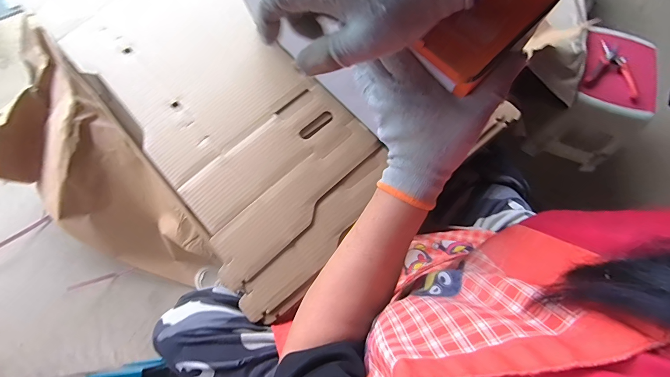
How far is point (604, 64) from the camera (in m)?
0.884
